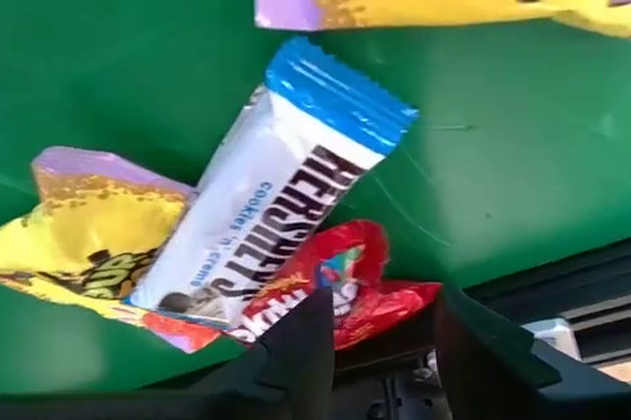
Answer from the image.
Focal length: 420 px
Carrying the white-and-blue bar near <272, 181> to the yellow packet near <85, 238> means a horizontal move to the left in the frame.
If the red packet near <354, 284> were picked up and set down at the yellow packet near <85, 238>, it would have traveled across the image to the left.
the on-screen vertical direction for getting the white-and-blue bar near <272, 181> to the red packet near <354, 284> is down
